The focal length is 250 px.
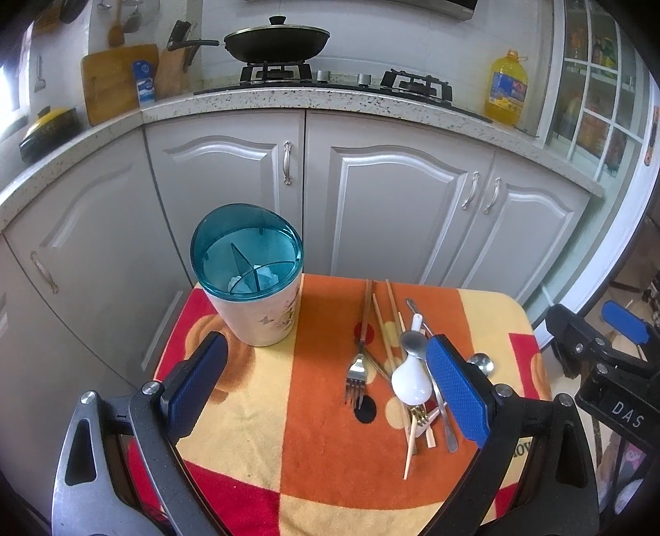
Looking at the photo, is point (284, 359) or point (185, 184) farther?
point (185, 184)

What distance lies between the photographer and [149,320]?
65.5 centimetres

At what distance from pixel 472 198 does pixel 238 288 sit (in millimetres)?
569

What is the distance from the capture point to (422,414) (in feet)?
0.80

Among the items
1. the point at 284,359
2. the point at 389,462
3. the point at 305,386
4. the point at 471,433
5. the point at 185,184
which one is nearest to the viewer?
the point at 471,433

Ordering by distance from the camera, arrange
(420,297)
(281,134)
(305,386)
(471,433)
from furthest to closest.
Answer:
(281,134)
(420,297)
(305,386)
(471,433)

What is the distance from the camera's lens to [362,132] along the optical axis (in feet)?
1.58

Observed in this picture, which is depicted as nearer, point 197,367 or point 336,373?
point 197,367

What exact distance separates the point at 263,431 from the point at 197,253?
20.7 centimetres

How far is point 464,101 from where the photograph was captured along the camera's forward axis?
0.79 meters

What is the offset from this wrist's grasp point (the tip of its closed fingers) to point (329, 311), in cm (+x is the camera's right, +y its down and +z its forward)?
(0.4, 2.5, 22.9)

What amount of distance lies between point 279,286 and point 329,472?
0.672 feet

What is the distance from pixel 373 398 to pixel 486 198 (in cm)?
56.1

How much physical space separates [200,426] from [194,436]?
0.02 m

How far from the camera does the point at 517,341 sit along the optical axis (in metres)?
0.33

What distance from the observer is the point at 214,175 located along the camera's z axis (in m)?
0.58

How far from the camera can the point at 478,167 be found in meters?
0.49

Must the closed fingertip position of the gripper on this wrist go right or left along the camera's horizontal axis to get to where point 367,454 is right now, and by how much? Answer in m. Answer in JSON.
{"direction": "right", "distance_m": 0.045}

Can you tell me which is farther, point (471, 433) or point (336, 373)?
point (336, 373)

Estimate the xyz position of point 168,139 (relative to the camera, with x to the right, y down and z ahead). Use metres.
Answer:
(-0.411, -0.337, 0.502)

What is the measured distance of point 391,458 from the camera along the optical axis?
8.51 inches

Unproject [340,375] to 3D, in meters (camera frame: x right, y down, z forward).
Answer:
(0.017, 0.129, 0.291)

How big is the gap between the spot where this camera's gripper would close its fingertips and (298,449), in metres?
0.18

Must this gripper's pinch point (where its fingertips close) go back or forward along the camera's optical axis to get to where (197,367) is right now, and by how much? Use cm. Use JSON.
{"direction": "back", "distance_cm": 4.8}

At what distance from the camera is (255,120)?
47.4 cm

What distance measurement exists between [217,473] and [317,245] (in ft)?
2.01

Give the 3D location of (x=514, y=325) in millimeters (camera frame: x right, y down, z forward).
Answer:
(329, 97, 350)
